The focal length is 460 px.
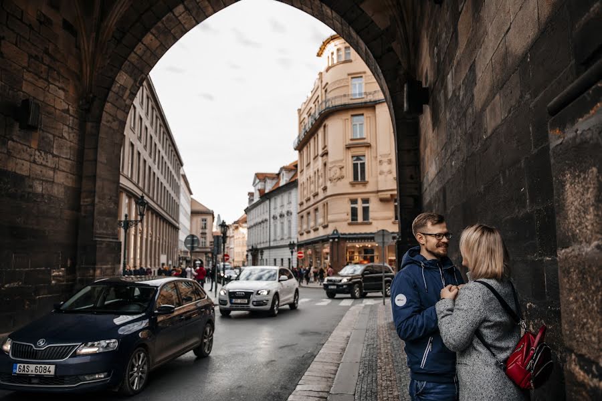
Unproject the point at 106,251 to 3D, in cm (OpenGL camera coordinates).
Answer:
(-489, -129, -1152)

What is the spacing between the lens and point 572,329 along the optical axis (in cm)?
207

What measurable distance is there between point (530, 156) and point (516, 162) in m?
0.29

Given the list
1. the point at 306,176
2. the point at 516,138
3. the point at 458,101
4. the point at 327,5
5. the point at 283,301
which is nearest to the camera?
the point at 516,138

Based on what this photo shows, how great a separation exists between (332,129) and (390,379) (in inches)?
1373

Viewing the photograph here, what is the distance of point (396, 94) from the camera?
10602 millimetres

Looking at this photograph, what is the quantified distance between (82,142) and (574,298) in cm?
1168

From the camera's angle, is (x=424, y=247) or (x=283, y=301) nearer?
(x=424, y=247)

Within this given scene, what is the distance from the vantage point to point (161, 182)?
47375 mm

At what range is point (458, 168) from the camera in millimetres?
5656

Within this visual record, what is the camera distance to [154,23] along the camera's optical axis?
1181 centimetres

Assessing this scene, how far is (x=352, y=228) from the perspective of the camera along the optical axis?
37906mm

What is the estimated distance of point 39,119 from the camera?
9.65 metres

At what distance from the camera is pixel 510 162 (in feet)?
11.5

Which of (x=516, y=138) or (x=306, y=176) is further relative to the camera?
(x=306, y=176)

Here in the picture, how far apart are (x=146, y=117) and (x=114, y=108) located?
26998 mm

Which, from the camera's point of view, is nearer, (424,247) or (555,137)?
(555,137)

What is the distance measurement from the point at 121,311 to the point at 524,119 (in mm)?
5523

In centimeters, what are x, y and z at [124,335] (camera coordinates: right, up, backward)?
(-218, -166, -564)

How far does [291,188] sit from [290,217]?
135 inches

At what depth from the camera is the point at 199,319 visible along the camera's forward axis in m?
7.82

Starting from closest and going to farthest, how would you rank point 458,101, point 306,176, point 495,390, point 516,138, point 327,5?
1. point 495,390
2. point 516,138
3. point 458,101
4. point 327,5
5. point 306,176

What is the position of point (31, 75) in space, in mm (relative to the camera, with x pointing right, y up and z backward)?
(-5740, 2653, -9742)
